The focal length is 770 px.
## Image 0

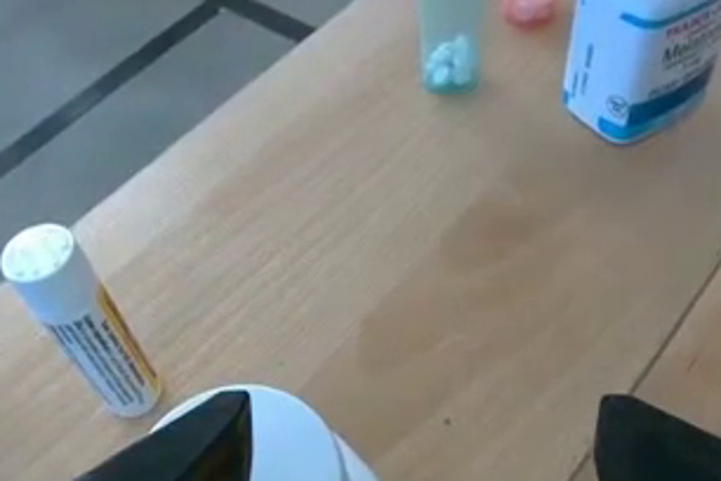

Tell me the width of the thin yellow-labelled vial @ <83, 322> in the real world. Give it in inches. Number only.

0.7

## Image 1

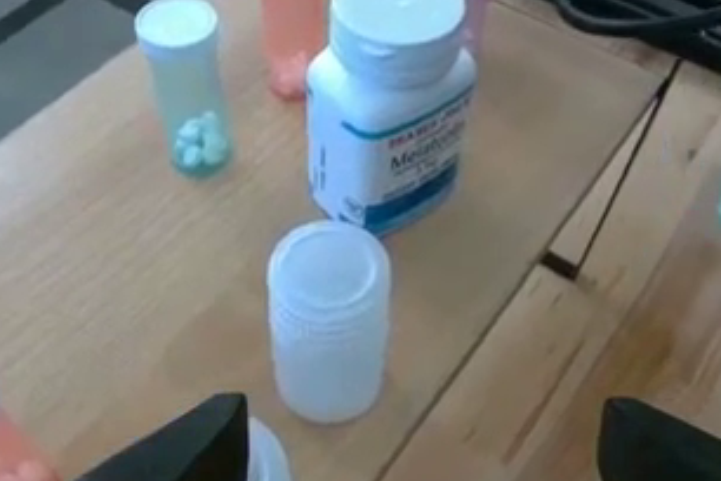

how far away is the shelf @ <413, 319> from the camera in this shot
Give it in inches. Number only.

10.2

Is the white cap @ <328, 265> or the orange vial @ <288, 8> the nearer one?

white cap

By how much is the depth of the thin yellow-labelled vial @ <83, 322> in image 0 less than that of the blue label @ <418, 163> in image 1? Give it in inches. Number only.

2.3

